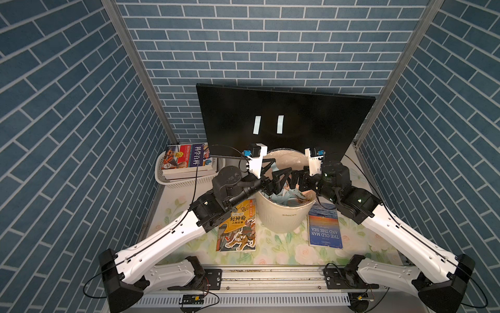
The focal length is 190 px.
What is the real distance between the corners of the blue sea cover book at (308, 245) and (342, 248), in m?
0.151
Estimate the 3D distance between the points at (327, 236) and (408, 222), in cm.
37.2
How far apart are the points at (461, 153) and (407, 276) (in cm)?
44.6
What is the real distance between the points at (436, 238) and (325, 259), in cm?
42.0
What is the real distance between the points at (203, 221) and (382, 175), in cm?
98.6
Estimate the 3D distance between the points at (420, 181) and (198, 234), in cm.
88.1
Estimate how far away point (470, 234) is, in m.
0.618
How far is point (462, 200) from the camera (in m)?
0.630
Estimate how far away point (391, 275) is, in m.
0.539
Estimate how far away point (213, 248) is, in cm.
82.8
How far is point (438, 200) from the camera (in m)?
0.711
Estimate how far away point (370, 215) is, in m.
0.469
